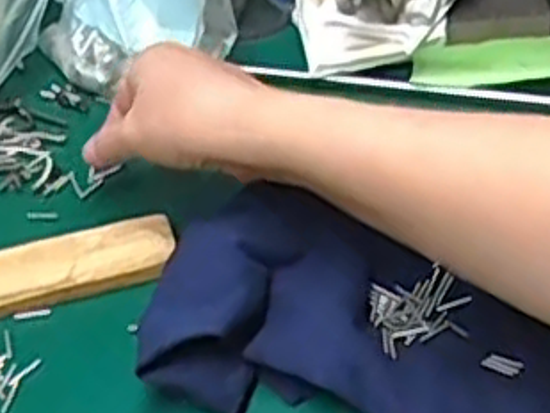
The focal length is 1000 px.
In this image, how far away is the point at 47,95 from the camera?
629 mm

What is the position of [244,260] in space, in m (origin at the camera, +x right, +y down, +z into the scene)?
(-0.013, 0.024, 0.440)

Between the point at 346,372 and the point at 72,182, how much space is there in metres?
0.217

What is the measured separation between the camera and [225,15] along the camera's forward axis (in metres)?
0.604

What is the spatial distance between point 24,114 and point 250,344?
250 millimetres

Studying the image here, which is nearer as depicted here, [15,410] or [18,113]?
[15,410]

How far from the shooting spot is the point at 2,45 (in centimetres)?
60.9

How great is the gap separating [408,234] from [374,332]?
0.219 feet

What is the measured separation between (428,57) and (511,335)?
23.1 cm

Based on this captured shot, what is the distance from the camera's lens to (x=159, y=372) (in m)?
0.427

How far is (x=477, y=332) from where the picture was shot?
0.445 metres

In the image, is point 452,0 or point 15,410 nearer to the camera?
point 15,410

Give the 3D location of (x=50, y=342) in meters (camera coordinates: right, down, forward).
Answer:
(-0.106, 0.064, 0.478)

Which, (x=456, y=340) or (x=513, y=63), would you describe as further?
(x=513, y=63)

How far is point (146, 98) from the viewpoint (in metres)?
0.473

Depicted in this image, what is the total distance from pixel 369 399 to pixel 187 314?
85 millimetres

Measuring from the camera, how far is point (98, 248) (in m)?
0.503

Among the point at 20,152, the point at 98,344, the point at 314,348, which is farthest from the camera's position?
the point at 20,152

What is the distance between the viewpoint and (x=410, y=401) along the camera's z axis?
422mm

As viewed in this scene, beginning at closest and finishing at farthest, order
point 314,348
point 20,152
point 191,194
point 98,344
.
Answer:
point 314,348 → point 98,344 → point 191,194 → point 20,152

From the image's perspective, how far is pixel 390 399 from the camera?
0.423 metres

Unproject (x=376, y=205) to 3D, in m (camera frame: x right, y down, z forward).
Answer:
(0.042, 0.000, 0.412)

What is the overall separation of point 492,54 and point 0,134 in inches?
11.52
